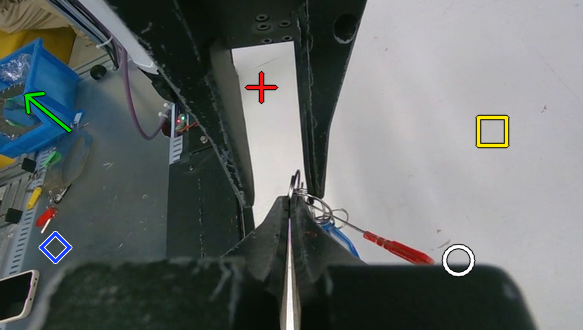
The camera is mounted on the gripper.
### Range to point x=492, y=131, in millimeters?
406 mm

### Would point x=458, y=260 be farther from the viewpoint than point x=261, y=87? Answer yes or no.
no

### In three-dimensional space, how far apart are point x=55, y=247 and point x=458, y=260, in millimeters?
676 mm

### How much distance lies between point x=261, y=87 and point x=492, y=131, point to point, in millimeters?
375 mm

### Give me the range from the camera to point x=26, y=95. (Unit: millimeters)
665 mm

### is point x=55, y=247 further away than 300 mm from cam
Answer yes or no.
yes

